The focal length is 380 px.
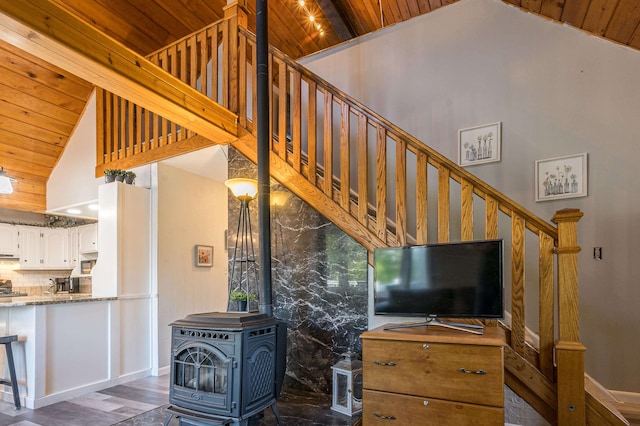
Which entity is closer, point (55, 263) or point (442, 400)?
point (442, 400)

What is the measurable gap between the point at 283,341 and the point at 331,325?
0.45 m

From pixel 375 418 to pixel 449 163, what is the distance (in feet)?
5.92

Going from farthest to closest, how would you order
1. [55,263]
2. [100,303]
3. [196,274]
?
[55,263], [196,274], [100,303]

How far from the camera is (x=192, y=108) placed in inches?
127

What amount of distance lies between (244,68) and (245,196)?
139 centimetres

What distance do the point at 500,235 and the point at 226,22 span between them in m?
3.58

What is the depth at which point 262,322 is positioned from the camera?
2650mm

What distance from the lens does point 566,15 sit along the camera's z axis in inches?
137

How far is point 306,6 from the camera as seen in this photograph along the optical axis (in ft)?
16.3

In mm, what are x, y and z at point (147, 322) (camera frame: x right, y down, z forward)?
(-2028, 1287, 4414)

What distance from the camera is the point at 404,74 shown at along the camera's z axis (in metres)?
4.34

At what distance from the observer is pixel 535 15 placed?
3.69m

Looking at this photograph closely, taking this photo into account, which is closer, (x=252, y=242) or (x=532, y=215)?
(x=532, y=215)

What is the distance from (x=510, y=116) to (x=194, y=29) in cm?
441

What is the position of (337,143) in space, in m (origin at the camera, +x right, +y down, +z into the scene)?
(0.21, -0.84, 4.55)

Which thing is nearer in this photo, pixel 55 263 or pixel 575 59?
pixel 575 59

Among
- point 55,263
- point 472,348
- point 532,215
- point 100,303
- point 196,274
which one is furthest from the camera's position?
point 55,263

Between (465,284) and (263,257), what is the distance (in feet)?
5.06

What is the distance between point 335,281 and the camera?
3189 mm

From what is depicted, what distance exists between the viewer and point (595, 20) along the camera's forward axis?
3.29m

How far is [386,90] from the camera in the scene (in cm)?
444

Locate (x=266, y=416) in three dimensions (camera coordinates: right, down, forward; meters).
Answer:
(-0.41, 1.55, 2.87)
